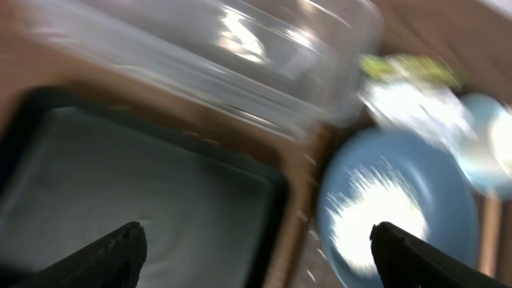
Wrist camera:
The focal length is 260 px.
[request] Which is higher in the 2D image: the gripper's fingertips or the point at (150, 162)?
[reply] the point at (150, 162)
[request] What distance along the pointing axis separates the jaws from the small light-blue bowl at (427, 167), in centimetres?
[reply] 20.7 centimetres
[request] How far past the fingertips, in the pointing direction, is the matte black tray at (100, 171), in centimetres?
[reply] 15.6 centimetres
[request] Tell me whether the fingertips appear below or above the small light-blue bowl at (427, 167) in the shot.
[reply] below
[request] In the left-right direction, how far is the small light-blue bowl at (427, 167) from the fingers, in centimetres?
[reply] 21.3 centimetres right
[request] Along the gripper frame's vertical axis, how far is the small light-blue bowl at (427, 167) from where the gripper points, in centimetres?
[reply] 9.6 centimetres down
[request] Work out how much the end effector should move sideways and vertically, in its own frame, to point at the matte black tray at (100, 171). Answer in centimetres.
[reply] 16.2 centimetres left / 7.0 centimetres down
